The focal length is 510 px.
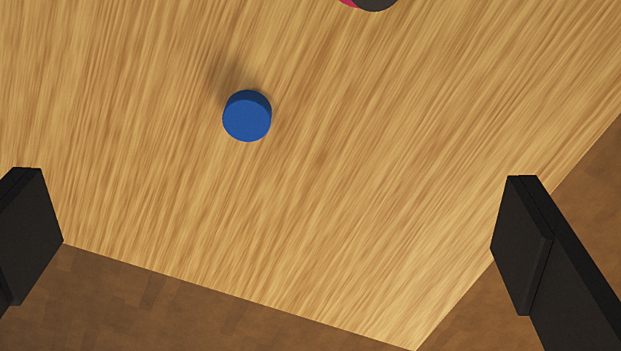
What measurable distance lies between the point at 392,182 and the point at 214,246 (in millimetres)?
211

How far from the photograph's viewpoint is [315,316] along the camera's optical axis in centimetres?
64.2

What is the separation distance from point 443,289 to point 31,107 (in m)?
0.49

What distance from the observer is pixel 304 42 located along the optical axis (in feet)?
1.48

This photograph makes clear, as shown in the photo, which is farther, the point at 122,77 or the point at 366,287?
the point at 366,287

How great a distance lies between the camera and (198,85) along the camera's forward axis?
474 mm

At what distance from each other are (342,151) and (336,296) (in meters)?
0.20

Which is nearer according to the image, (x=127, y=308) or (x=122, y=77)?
(x=122, y=77)

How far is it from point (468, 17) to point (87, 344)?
1841 mm

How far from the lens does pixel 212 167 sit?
522 millimetres

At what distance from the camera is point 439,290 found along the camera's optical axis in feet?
2.02

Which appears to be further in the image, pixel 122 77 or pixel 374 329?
pixel 374 329

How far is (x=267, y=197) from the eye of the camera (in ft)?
1.78

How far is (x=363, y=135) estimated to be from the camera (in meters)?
0.50

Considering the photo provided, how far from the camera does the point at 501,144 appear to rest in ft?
1.66

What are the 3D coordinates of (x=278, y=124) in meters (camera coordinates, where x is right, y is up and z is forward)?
(-0.031, 0.049, 0.495)

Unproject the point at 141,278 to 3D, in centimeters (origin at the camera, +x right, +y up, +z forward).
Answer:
(-54.7, -33.6, 166.6)

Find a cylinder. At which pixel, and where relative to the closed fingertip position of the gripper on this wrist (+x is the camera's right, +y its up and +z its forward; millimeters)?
[247,115], offset (-49, 62, 347)
